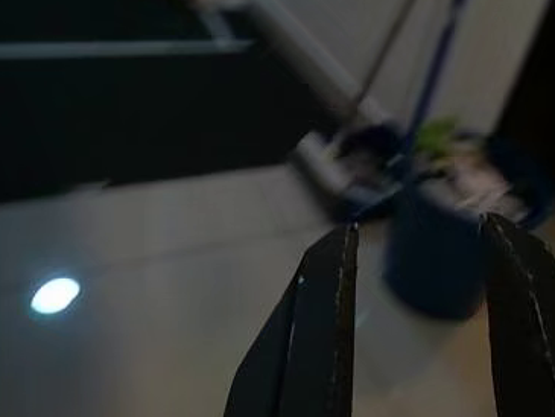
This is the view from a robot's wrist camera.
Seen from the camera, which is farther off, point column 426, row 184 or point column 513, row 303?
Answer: Point column 426, row 184.
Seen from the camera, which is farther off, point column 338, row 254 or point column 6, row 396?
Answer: Point column 6, row 396.
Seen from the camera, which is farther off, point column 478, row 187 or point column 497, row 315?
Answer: Point column 478, row 187.
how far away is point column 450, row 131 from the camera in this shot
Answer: The camera is 119.2 cm from point column 450, row 131.
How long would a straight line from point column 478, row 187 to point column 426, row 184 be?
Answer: approx 10.3 cm
